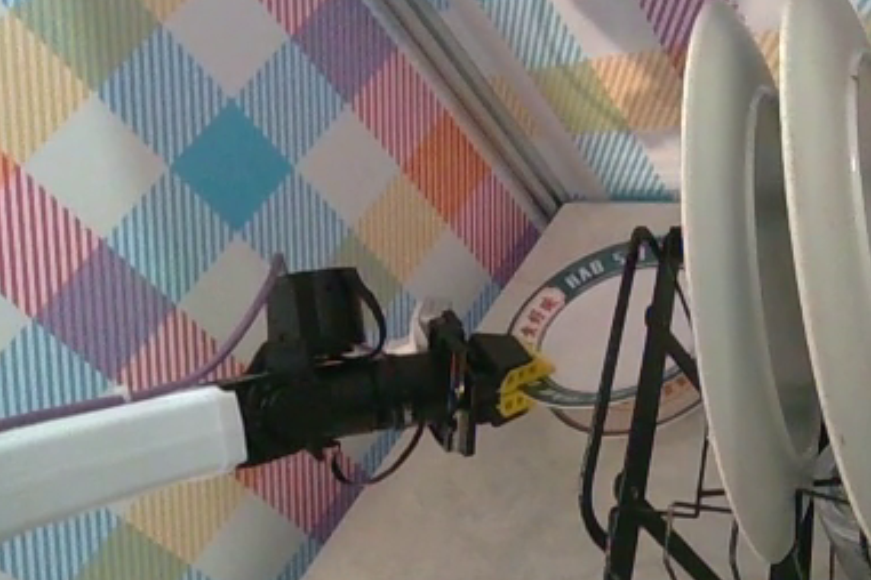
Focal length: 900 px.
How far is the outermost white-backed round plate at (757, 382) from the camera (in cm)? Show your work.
Real span ≈ 18.2 cm
Edges: (707, 4), (780, 558)
Span in pixels = sqrt((780 - 707)^2 + (558 - 4)^2) = 559 px
Depth = focal length * real span / span in pixels = 900 * 18.2 / 559 = 29.3 cm
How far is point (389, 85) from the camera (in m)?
0.923
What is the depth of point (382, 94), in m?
0.920
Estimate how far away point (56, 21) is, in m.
0.727
